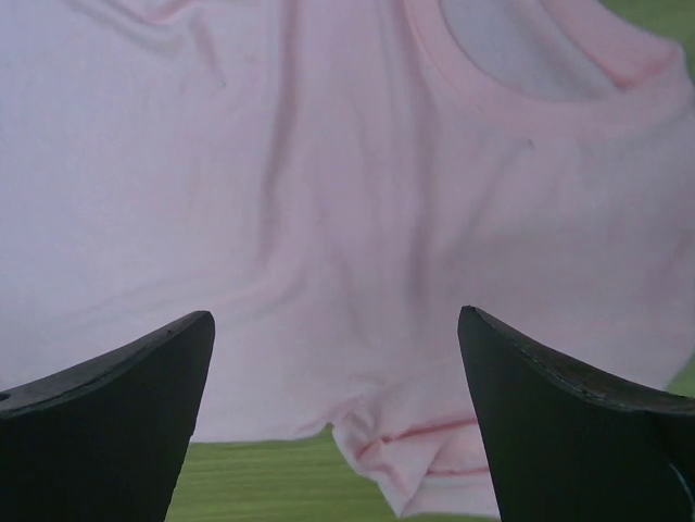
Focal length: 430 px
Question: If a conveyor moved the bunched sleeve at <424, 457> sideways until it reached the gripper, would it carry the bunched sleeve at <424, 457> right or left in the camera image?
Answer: left

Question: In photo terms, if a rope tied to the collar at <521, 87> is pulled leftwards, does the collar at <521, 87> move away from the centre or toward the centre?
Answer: toward the centre

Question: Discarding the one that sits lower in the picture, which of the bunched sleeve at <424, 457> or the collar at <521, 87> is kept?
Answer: the collar

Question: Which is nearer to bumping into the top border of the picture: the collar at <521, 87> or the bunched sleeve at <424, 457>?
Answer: the collar

